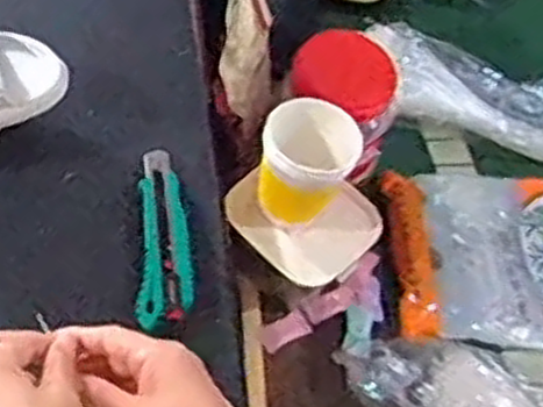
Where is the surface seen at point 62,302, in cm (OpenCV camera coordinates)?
(-15.1, 7.2, 65.7)

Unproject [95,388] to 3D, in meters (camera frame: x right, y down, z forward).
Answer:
(-0.099, 0.103, 0.517)

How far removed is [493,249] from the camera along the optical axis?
87.2 centimetres

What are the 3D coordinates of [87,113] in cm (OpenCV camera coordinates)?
(-15.5, -7.5, 76.3)

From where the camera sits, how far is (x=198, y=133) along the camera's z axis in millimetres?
796

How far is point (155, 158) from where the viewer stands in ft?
2.454

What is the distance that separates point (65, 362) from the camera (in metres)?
0.515

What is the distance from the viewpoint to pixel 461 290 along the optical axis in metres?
0.846

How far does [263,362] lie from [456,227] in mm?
224

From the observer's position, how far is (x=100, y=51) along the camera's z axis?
81.2 centimetres

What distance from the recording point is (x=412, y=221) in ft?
2.863

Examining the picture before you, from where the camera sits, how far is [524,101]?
0.968 meters

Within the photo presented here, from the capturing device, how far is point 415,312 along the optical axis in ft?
2.706
